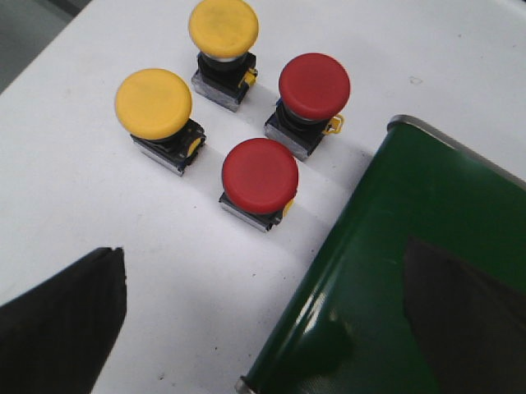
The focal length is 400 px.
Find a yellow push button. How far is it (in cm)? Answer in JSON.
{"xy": [223, 28], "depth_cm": 21.6}
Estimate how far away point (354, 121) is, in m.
0.288
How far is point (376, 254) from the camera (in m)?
0.195
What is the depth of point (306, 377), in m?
0.179
